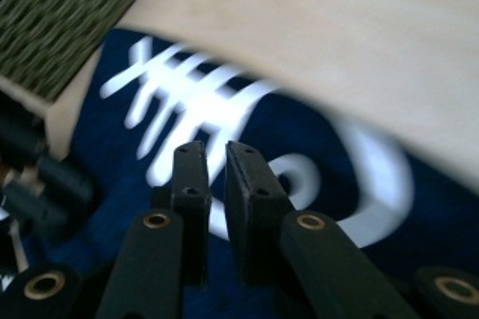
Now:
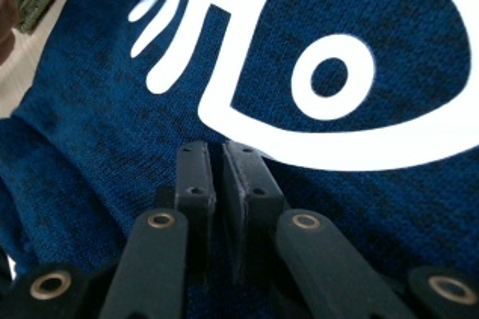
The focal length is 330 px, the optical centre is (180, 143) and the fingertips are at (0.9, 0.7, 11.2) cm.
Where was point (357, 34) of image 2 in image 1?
[310, 155]
